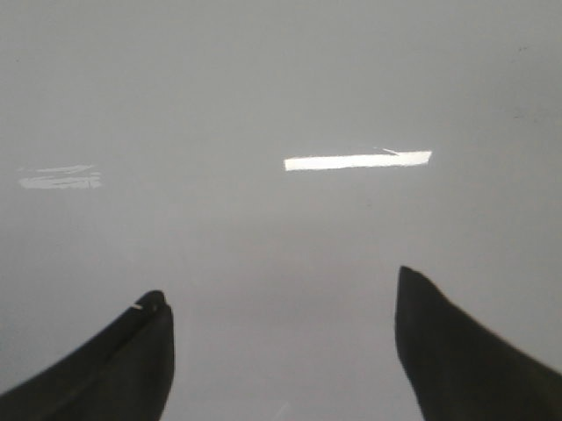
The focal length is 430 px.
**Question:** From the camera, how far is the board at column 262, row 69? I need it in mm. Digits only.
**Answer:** 394

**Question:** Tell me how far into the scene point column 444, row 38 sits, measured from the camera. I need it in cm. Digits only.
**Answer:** 37.8

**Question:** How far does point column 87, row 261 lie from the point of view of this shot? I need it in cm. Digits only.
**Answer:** 41.6

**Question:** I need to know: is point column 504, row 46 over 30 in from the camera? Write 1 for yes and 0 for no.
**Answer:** 0

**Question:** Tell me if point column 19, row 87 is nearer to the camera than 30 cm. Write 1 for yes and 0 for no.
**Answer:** 0

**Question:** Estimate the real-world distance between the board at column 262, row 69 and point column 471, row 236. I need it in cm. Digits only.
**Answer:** 23.9

